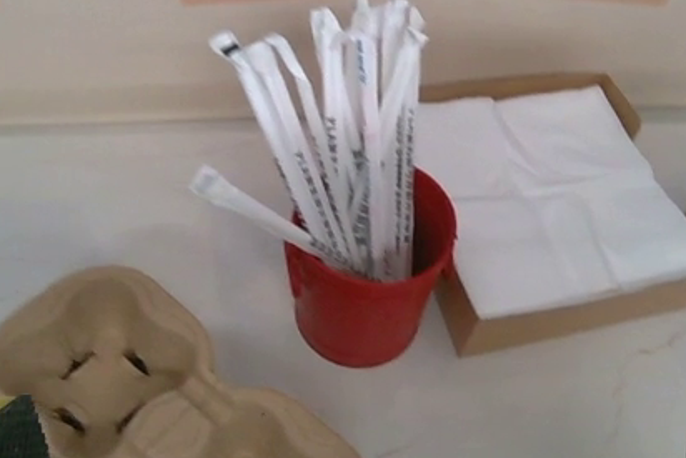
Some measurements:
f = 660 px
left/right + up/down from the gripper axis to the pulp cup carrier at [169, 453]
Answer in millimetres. You'd move 92 mm left and 182 mm down.
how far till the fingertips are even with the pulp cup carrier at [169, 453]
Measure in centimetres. Approximately 15.9 cm.
